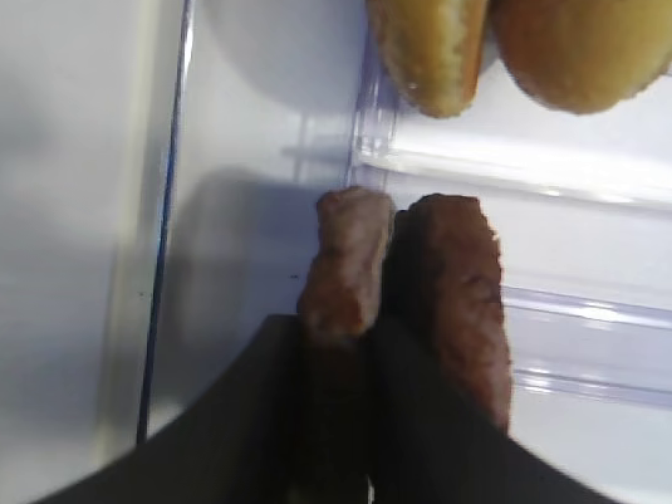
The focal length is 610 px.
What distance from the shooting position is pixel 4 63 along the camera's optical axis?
194 mm

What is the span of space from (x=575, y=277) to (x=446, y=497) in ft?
0.542

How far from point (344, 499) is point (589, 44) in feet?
0.323

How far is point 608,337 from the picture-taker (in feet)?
0.703

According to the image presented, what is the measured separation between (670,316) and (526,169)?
0.236 ft

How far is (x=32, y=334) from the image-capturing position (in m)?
0.210

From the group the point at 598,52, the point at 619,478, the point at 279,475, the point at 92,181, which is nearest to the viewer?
the point at 279,475

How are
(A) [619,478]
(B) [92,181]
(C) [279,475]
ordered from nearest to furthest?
(C) [279,475] < (B) [92,181] < (A) [619,478]

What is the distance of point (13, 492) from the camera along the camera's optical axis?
22.1 centimetres

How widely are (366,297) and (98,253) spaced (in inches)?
4.96

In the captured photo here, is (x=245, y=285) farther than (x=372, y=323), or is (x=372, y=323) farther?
(x=245, y=285)

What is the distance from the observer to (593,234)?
0.207 m

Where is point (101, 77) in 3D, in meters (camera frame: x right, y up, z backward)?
(-0.075, 0.056, -0.194)

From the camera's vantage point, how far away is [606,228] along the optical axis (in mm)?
207

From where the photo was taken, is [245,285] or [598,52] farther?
[245,285]

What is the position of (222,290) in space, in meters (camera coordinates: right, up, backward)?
(-0.039, -0.013, -0.210)

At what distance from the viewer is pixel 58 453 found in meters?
0.219

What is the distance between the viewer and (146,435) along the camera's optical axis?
219 millimetres

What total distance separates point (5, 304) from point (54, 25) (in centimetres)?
9.3

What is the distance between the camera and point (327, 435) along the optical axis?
11.0 centimetres

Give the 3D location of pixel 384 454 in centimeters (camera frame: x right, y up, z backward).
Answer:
(0.8, -3.2, -9.8)

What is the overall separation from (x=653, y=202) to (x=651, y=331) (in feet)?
0.146

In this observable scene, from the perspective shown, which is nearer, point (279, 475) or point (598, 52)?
point (279, 475)
